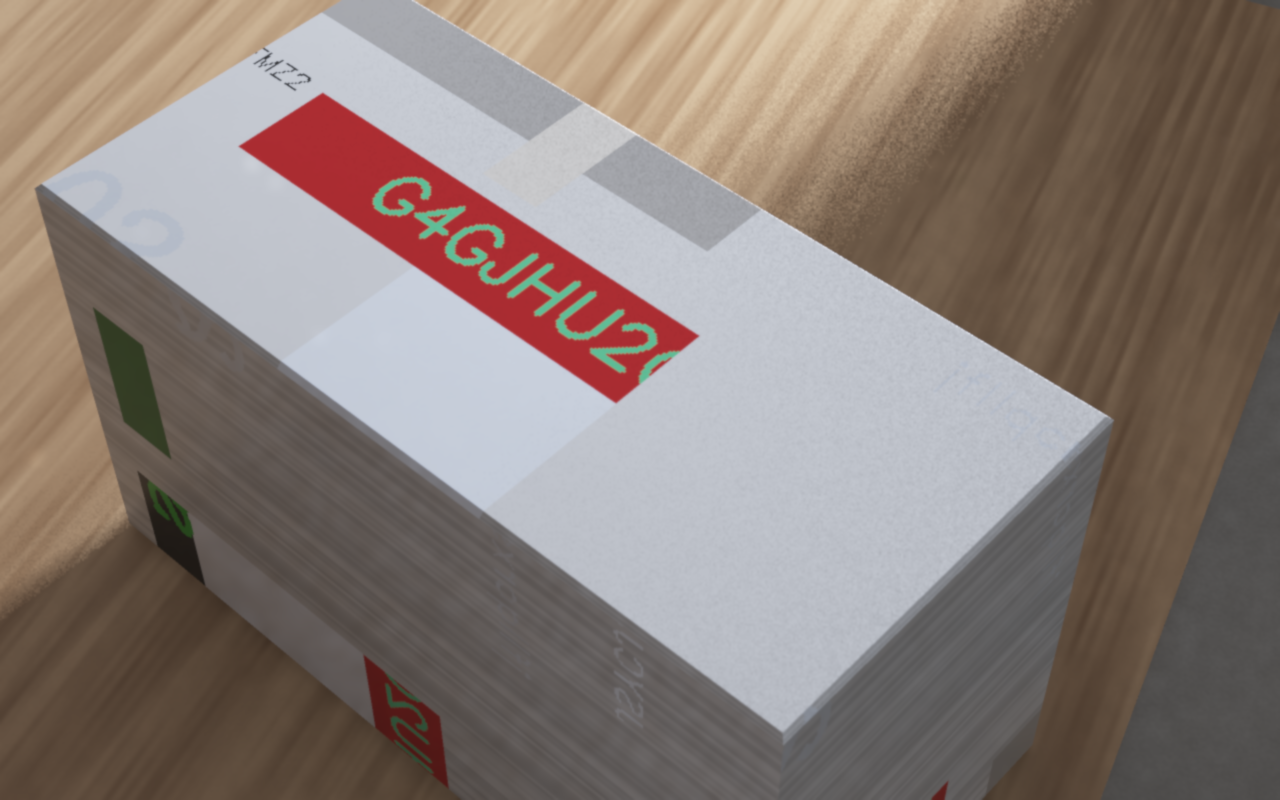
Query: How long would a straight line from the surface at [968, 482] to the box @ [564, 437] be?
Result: The surface at [968, 482] and the box @ [564, 437] are 0.049m apart.
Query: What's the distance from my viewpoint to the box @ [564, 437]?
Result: The box @ [564, 437] lies at roughly 0.256m from the camera.
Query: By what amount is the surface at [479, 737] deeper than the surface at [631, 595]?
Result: The surface at [479, 737] is more remote from the camera than the surface at [631, 595] by 0.048m.
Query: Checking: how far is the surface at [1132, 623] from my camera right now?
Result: Relative to the camera, the surface at [1132, 623] sits at a depth of 0.329m.
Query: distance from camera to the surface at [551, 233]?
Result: The camera is separated from the surface at [551, 233] by 0.280m.
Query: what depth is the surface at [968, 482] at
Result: The photo places the surface at [968, 482] at a depth of 0.251m.
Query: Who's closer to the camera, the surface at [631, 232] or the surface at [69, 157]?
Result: Looking at the surface at [631, 232] and the surface at [69, 157], what sits nearer the lens is the surface at [631, 232].
